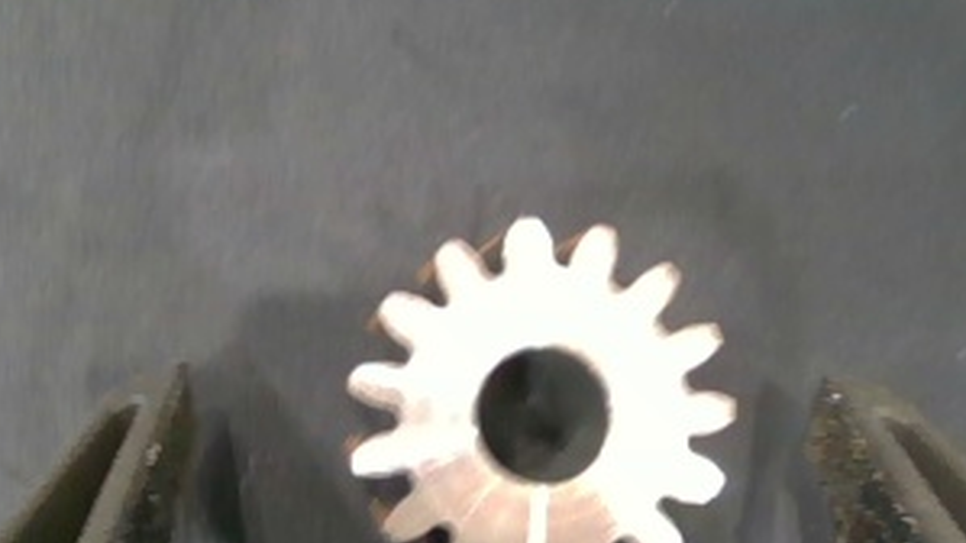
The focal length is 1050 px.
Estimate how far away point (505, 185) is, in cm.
13.9
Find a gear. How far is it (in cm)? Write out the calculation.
Location: (531, 512)
Opposite edges: (381, 528), (661, 326)
Span in pixels = sqrt((661 - 381)^2 + (528 - 326)^2) = 345 px
True span ≈ 3.9 cm
Depth = focal length * true span / span in pixels = 1050 * 3.9 / 345 = 11.9 cm
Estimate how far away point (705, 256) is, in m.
0.142
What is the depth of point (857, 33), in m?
0.143
